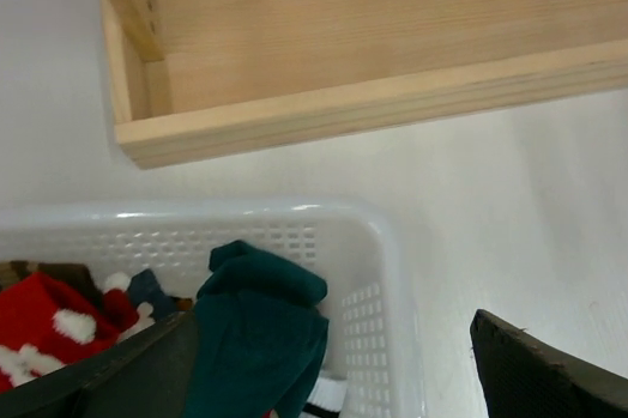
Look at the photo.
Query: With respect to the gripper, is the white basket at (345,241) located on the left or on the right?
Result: Right
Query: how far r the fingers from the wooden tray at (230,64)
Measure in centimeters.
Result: 32.1 centimeters
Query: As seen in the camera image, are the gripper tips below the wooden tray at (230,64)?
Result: Yes
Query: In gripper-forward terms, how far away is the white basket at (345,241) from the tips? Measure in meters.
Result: 0.117 meters
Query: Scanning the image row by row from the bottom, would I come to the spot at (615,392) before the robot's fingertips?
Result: Yes
